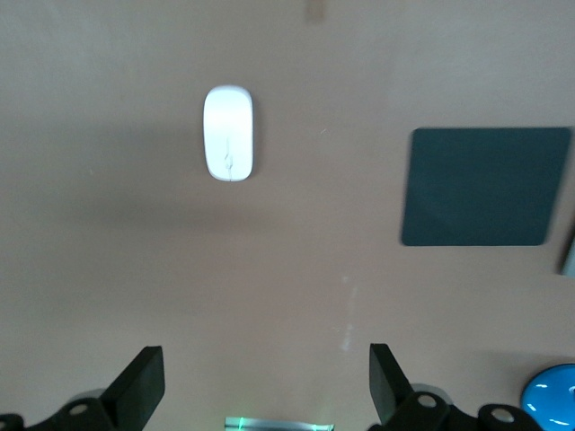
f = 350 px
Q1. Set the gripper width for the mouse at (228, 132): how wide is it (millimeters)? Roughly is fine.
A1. 61

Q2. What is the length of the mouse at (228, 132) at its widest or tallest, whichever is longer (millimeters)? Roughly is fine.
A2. 116

